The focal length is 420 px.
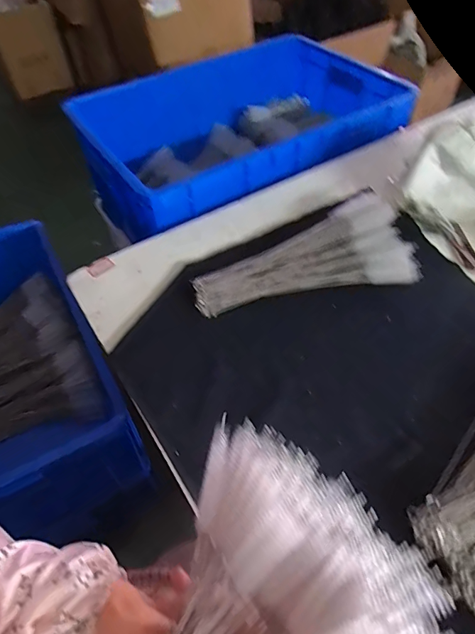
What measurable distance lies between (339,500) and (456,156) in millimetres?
554

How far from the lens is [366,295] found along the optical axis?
555mm

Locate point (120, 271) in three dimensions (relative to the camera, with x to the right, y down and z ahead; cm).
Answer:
(-16.8, -6.6, 60.7)

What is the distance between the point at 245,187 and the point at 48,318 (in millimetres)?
580

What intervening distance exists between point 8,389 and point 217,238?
632 mm

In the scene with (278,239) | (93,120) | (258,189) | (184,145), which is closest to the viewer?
(278,239)

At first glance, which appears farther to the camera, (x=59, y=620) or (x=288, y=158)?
(x=288, y=158)

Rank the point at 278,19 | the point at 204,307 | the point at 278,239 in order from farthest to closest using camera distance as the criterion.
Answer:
the point at 278,19, the point at 278,239, the point at 204,307

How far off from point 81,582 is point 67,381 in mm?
667

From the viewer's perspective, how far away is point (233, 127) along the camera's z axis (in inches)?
40.16

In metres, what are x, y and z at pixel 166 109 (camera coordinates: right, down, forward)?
(-0.161, -0.469, 0.962)

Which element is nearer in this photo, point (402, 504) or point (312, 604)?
point (312, 604)

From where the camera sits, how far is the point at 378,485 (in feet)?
1.385

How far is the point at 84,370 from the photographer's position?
0.912 metres

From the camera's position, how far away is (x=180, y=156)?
3.362ft

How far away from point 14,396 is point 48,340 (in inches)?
5.57

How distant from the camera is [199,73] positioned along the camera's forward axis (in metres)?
0.941

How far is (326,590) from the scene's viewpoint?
206 mm

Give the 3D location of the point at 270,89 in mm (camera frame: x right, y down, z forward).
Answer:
(82, -569, 1070)

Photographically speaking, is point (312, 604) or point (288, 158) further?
point (288, 158)

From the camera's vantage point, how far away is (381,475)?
42.9 cm

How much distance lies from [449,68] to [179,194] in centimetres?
192.6

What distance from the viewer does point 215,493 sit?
0.799ft
